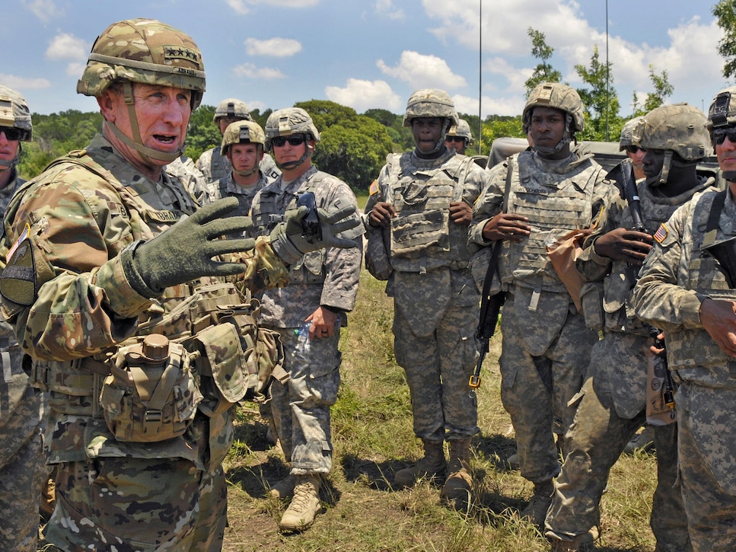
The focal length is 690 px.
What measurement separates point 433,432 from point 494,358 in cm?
291

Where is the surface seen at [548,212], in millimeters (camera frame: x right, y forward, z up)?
(1134, 4310, 402)

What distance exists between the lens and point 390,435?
5.73 meters

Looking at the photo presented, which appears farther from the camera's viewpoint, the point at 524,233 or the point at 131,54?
the point at 524,233

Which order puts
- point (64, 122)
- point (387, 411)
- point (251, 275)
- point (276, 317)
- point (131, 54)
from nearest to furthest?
point (131, 54) → point (251, 275) → point (276, 317) → point (387, 411) → point (64, 122)

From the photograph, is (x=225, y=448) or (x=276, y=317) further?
(x=276, y=317)

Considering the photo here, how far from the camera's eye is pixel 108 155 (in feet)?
8.54

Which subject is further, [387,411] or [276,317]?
[387,411]

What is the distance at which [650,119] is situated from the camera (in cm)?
374

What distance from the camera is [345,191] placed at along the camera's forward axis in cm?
490

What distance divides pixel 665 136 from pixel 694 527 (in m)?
1.95

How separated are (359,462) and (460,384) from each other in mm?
1115

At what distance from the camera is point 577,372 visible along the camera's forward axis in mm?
4164

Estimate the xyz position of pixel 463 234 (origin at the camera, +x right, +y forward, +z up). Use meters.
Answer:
(0.70, 4.99, 0.30)

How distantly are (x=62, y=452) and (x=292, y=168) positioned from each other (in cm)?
301

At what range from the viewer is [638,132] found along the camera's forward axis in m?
3.91

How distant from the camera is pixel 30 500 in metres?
3.90

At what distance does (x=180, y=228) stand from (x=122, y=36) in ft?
3.07

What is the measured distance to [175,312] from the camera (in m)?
2.52

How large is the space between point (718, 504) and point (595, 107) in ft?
52.6

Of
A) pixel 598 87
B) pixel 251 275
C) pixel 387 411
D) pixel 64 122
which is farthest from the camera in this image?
pixel 64 122

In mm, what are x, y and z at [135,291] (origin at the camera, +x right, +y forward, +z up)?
(-702, 2075, -46)

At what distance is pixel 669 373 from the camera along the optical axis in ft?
11.1
